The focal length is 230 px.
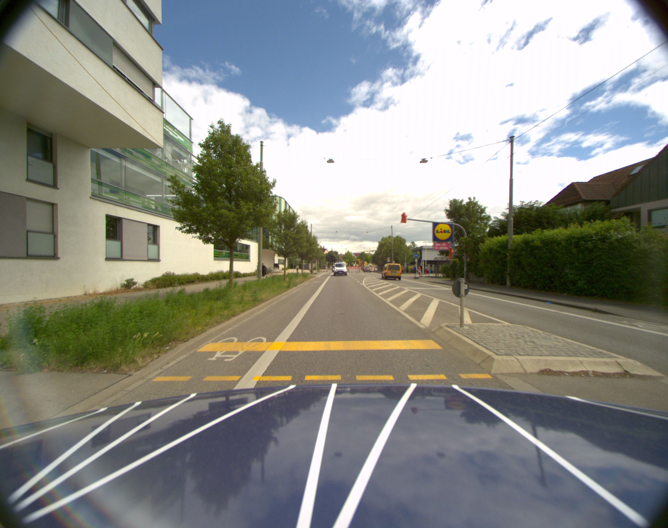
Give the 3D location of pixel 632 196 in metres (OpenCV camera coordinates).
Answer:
(21.97, -5.15, 17.37)

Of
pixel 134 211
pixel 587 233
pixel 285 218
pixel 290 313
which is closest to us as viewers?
pixel 290 313

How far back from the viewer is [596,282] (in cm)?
1049

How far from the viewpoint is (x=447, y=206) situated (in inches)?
1267

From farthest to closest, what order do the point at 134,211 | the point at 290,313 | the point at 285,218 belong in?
the point at 285,218 → the point at 134,211 → the point at 290,313

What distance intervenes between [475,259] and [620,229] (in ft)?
32.5

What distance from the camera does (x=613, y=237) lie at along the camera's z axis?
9726 mm

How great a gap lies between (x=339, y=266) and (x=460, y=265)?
58.9 feet

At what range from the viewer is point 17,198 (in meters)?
8.46

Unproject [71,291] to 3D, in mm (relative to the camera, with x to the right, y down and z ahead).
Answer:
(-11483, 1077, 10190)

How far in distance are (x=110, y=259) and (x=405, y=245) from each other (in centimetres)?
4405

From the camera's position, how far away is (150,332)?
422 centimetres

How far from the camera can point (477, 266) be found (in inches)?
790

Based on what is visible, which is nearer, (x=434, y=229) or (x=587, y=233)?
(x=587, y=233)

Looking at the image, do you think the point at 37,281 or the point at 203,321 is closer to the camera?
the point at 203,321

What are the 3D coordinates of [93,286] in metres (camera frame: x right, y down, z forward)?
(-11.45, 0.92, 11.12)

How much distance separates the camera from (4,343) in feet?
14.4

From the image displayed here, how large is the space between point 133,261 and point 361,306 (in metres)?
13.3

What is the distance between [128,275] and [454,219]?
112 ft

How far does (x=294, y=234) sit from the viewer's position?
20.4 meters

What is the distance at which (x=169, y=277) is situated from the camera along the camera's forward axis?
48.0 feet

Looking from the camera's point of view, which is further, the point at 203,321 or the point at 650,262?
the point at 650,262

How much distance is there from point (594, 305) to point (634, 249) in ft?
8.80
